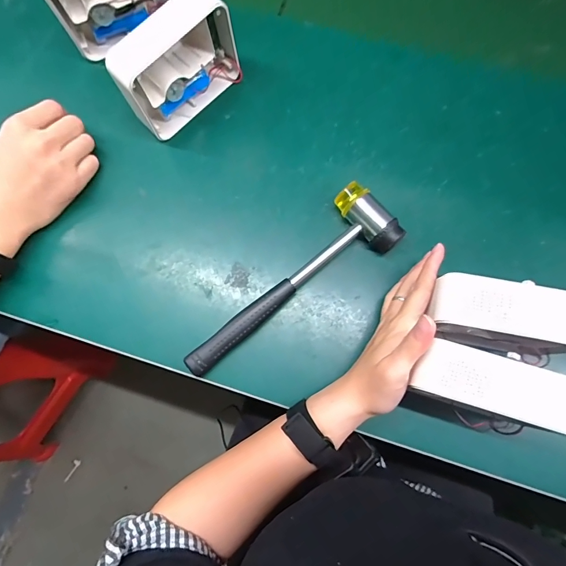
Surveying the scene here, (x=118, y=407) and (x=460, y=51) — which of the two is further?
(x=118, y=407)

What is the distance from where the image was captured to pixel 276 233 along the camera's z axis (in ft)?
1.354

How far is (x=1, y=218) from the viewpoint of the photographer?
379mm

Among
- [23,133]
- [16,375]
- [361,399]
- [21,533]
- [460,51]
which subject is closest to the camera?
[361,399]

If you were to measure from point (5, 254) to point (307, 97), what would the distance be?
14.80 inches

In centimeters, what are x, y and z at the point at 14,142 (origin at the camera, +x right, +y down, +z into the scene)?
(-26.4, -13.8, 36.8)

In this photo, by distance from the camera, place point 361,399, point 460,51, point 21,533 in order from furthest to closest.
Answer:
point 21,533, point 460,51, point 361,399

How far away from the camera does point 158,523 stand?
28.7 cm

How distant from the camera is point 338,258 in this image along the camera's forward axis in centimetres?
41.4

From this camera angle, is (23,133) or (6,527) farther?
(6,527)

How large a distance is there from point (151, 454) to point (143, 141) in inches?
36.71

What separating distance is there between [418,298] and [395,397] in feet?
0.279

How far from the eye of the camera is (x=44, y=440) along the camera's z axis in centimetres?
102.2

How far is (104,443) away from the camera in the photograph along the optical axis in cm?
104.9

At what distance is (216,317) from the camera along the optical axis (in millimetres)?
392

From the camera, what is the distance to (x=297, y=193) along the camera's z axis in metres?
0.424

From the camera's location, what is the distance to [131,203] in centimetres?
42.3

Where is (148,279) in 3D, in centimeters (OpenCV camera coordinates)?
(-14.9, -0.3, 41.2)

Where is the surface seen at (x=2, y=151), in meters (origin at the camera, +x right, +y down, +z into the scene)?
(-0.277, -0.129, 0.369)

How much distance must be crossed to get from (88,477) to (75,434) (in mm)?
128

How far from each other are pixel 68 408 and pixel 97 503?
27.9 cm

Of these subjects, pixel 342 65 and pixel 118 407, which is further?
pixel 118 407

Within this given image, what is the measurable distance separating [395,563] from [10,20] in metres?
0.769
